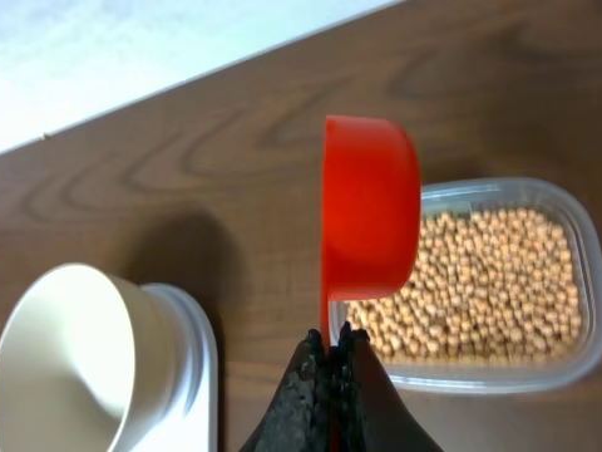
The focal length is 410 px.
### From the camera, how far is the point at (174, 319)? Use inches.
14.2 in

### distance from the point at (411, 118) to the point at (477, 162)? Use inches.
2.7 in

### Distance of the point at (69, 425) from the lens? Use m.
0.371 m

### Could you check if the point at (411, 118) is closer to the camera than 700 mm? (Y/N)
Y

